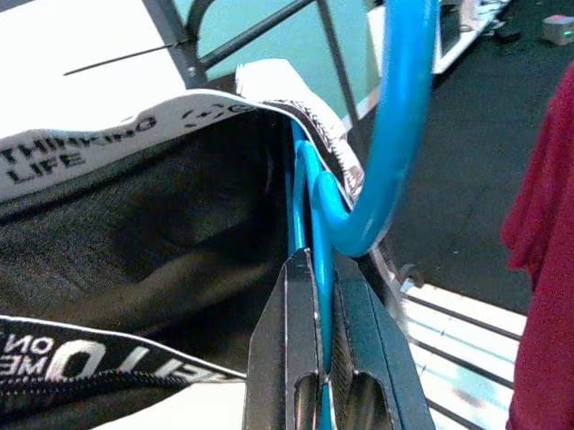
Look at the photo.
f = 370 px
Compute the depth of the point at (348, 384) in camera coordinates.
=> Around 2.7 inches
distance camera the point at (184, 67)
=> Around 16.3 inches
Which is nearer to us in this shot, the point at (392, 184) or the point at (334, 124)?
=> The point at (392, 184)
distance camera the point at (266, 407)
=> Around 2.4 inches
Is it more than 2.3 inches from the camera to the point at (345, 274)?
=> Yep
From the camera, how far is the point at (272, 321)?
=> Around 3.0 inches
